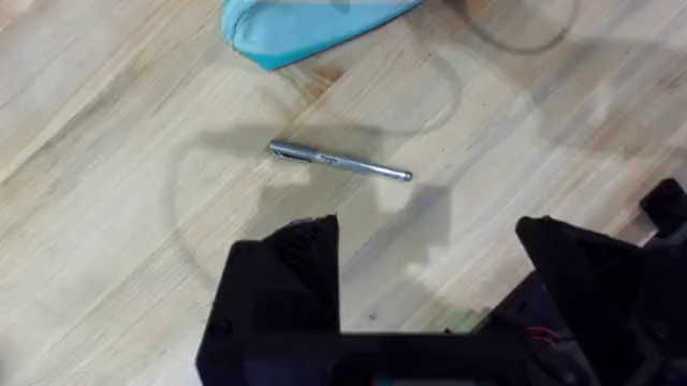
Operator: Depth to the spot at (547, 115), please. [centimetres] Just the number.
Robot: 40.6
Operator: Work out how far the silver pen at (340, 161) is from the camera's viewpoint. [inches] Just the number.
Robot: 14.9
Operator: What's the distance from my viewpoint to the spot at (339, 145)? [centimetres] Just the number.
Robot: 38.4
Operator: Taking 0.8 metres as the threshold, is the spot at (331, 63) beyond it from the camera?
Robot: no
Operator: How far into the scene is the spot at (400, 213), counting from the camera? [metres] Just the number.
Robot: 0.397
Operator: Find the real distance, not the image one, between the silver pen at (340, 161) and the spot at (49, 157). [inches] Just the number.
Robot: 10.5
